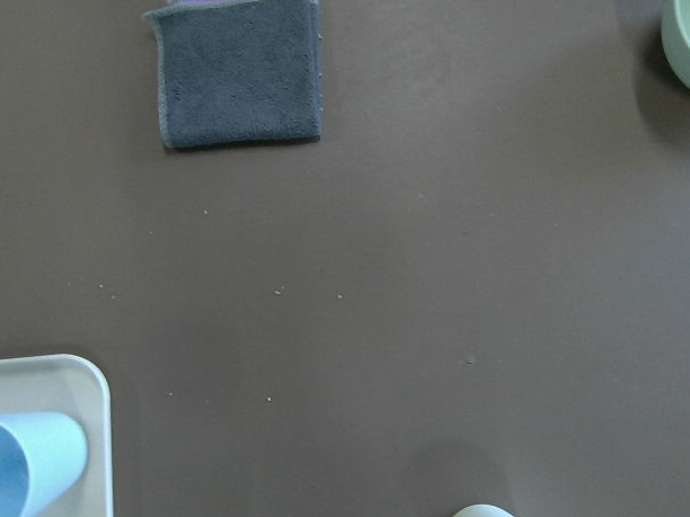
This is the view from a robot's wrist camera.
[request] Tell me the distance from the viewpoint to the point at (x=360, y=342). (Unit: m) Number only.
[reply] 0.380
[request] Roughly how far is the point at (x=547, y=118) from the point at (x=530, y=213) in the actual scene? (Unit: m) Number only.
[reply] 0.076
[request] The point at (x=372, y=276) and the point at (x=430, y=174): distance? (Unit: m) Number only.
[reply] 0.090
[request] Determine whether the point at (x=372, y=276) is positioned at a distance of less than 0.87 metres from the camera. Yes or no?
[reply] yes
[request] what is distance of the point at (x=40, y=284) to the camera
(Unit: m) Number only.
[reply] 0.395
